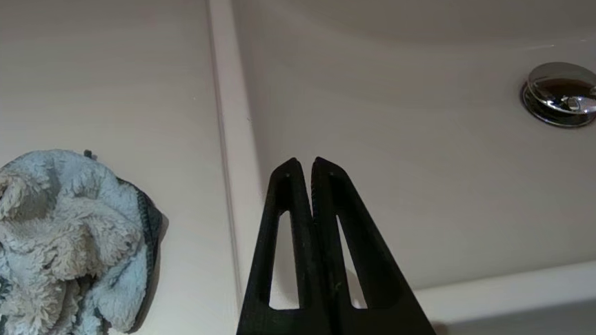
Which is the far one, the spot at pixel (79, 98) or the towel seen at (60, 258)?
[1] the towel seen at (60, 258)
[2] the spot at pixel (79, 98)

2

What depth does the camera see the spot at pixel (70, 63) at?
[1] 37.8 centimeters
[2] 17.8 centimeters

1

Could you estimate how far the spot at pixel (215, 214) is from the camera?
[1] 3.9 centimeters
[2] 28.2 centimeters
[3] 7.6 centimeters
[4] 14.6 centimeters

2

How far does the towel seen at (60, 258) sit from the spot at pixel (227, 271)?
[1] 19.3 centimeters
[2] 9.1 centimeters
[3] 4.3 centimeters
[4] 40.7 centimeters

2

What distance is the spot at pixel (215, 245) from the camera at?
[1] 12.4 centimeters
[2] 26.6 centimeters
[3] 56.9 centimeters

2

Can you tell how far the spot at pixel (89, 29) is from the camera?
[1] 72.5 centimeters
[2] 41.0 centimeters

2

